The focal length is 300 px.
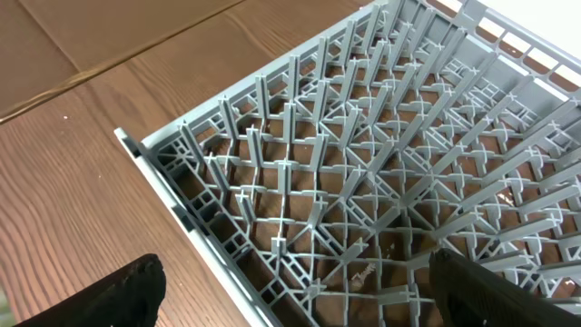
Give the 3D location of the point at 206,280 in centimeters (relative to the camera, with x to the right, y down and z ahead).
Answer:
(-9.8, 13.1, 33.3)

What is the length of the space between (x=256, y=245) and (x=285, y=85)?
24.3 cm

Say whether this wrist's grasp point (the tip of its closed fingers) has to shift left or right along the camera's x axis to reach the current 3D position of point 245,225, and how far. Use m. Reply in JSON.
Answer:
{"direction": "left", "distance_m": 0.056}

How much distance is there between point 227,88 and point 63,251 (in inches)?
11.16

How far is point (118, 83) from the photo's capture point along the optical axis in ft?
1.497

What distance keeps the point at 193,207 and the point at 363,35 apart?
392 mm

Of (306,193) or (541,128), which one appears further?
(541,128)

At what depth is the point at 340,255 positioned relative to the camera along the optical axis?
0.341 metres

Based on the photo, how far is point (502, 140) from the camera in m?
0.418

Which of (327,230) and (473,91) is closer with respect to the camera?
(327,230)

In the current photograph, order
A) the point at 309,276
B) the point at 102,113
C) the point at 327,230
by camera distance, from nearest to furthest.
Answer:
the point at 309,276
the point at 327,230
the point at 102,113

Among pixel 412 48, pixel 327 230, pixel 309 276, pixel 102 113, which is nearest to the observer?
pixel 309 276

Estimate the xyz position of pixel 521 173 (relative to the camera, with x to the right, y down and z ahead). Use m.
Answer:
(0.313, 0.013, 0.400)

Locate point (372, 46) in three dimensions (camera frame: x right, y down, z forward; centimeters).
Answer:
(13.2, -19.4, 48.5)

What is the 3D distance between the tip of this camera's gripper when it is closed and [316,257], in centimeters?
25.2

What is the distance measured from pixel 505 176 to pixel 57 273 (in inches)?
22.36

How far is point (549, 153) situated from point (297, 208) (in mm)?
374

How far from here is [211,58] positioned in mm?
486

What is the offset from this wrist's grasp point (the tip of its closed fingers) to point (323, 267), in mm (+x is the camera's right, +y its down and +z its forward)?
(36, 84, 240)

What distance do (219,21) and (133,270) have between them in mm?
539

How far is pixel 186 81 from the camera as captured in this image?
0.462 metres

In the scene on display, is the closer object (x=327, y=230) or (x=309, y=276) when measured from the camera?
(x=309, y=276)

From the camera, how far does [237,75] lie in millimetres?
471

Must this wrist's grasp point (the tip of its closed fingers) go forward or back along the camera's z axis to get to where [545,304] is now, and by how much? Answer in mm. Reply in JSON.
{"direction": "back", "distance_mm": 36}

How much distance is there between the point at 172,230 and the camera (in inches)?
14.06

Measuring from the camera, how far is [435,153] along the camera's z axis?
0.406 m

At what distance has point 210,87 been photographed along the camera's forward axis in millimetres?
458
